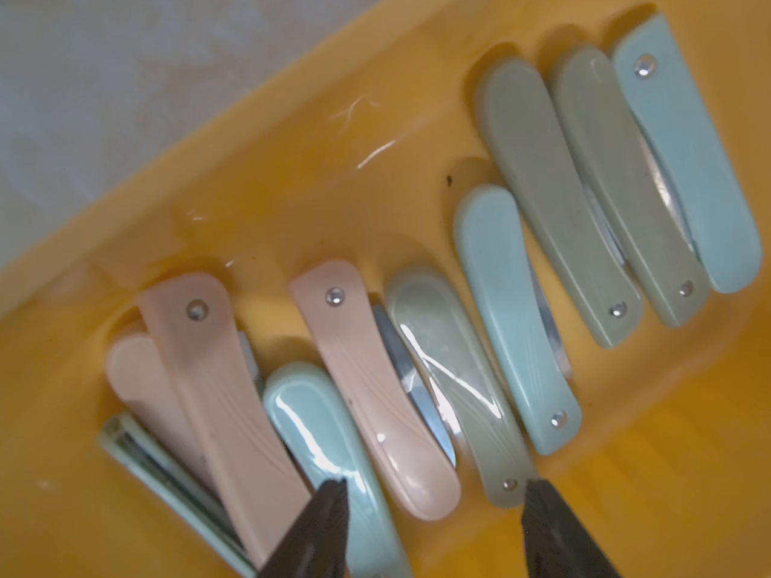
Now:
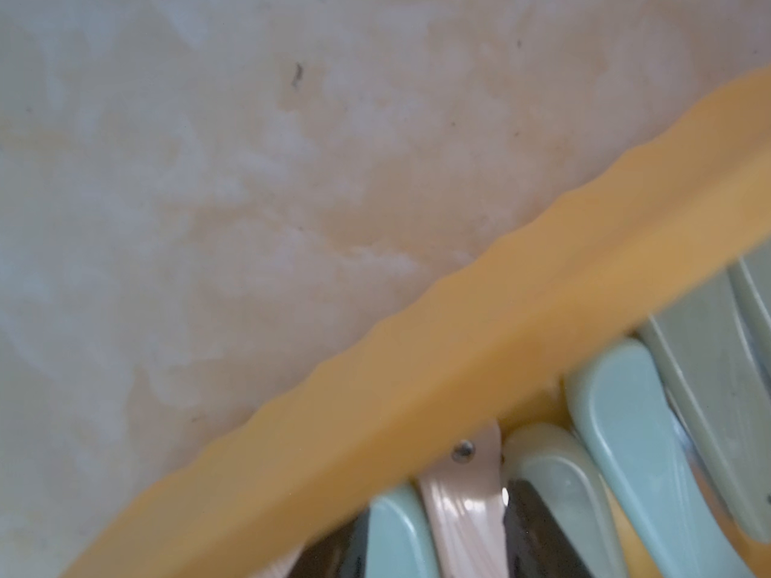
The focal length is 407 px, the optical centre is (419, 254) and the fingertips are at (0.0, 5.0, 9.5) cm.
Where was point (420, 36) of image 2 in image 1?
out of view
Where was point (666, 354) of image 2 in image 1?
[523, 194]
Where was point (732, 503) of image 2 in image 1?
[586, 317]
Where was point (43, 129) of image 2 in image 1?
out of view
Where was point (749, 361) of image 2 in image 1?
[586, 207]
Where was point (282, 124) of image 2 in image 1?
[242, 3]
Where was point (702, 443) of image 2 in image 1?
[559, 269]
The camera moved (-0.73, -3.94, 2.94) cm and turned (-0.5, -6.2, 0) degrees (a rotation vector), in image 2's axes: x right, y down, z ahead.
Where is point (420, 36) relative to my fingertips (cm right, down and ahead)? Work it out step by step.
In image 1: out of view, so can't triangulate
Depth ≈ 8.3 cm
Right of the camera ≈ 0.0 cm
Down from the camera ≈ -4.2 cm
Offset = (right, down, depth) - fingertips = (0.0, -4.2, 8.3) - (0.0, 5.0, 9.5) = (0.0, -9.2, -1.2) cm
Would the fingertips close on that exact spot? no
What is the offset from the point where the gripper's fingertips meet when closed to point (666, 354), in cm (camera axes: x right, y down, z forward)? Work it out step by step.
In image 1: (523, 194)
Lens distortion: small
Corrected for the turn = (523, 194) rotated by (0.5, 6.2, 0) degrees = (572, 188)
Shift in y = 188 - 354 = -166 px
Pixels from centre = 188 - 254 = -66 px
Depth = (focal length × move down - pixels from centre × move ahead) / shift = (407 × (-3.94) - (-66) × 2.94) / (-166) = (-1603.58 - (-194.04)) / (-166) = -1409.54 / (-166) = 8.5 cm
Right of the camera ≈ 5.1 cm
Down from the camera ≈ 1.9 cm
Offset = (right, down, depth) - fingertips = (5.1, 1.9, 8.5) - (0.0, 5.0, 9.5) = (5.1, -3.1, -1.0) cm
Would the fingertips close on that exact spot? no
